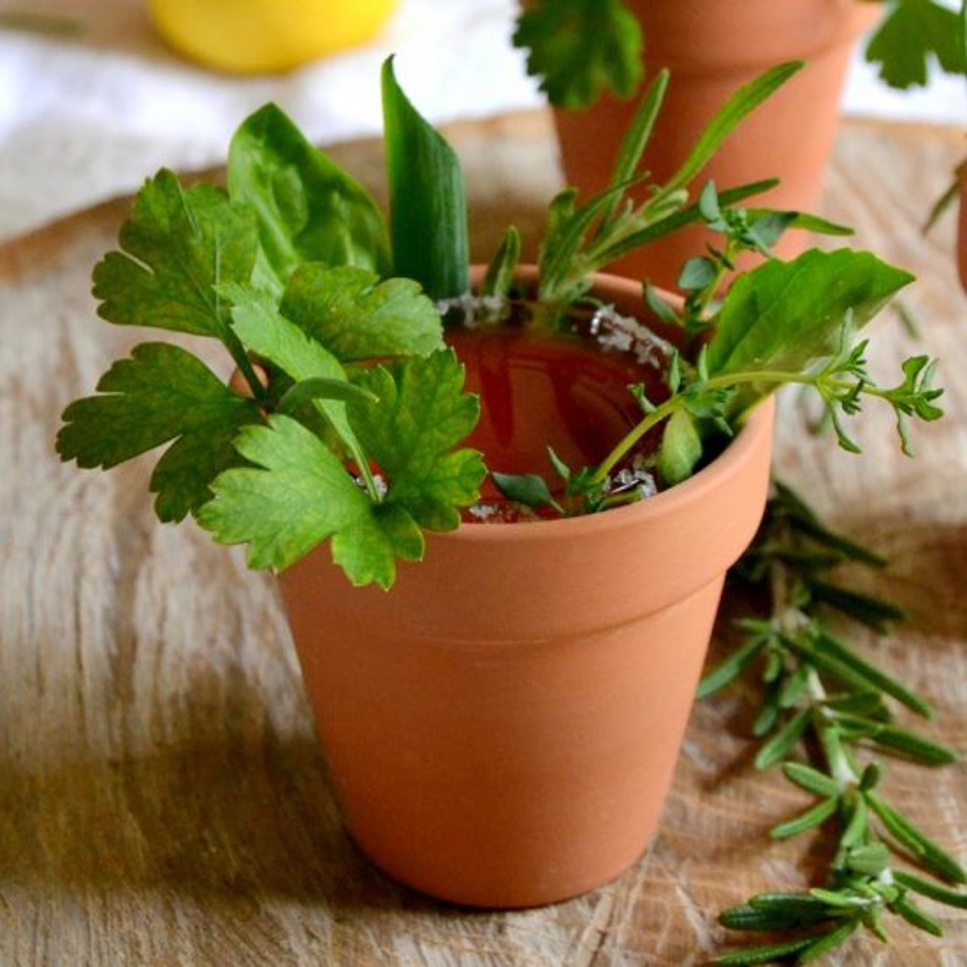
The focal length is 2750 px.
If I'm looking through this camera, how far away is the green leaf at (424, 199)?
=> It's 0.445 m away.
Measure how far the parsley leaf at (329, 491) and the green leaf at (424, 199) are from each other.
=> I'd say 0.078 m.
I'm trying to figure out if the parsley leaf at (329, 491) or the spot at pixel (25, 811) is closer to the camera. Which?
=> The parsley leaf at (329, 491) is closest.
What's the depth to the terracotta pot at (524, 683)?
=> The terracotta pot at (524, 683) sits about 0.412 m away.
Which sits further from the lens, the spot at pixel (306, 465) or the spot at pixel (88, 809)?
=> The spot at pixel (88, 809) is the more distant one.
